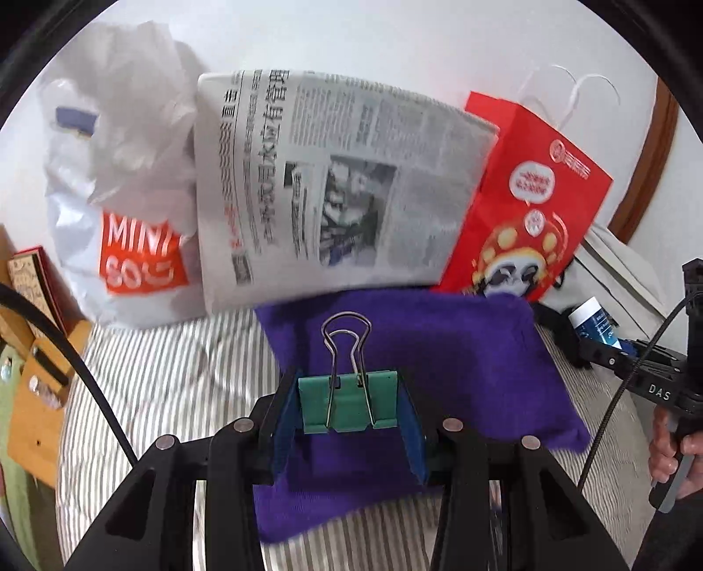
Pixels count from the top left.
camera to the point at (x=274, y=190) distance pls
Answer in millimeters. 198 millimeters
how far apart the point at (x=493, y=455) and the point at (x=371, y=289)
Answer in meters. 0.236 meters
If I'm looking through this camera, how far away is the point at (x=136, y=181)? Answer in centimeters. 10.4 centimeters
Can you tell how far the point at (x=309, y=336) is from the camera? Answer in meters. 0.266 meters
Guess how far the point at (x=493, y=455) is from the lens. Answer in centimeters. 6.2 centimeters
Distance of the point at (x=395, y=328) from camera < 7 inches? No
